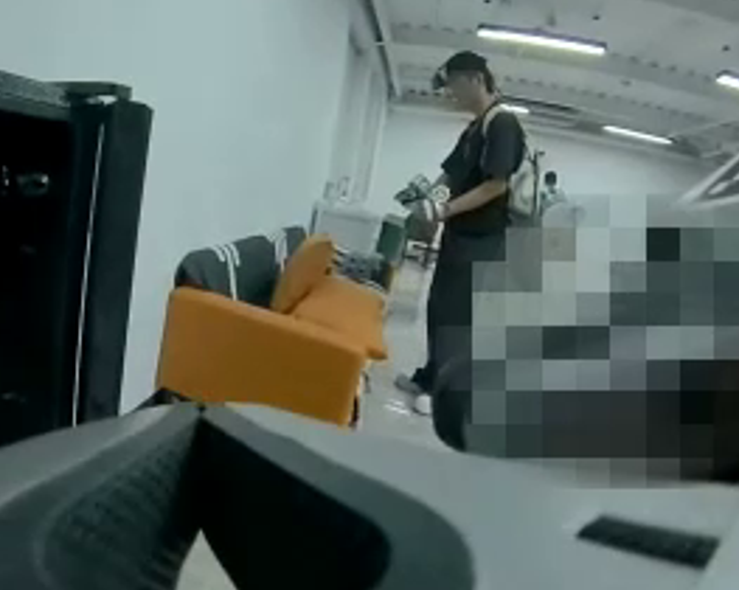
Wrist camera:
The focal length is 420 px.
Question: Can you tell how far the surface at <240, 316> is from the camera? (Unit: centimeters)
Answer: 133.4

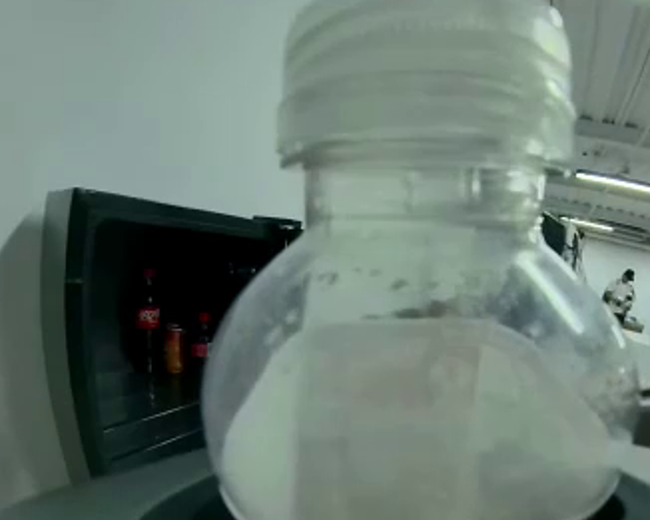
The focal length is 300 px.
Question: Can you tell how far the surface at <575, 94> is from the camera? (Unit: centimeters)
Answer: 204.8

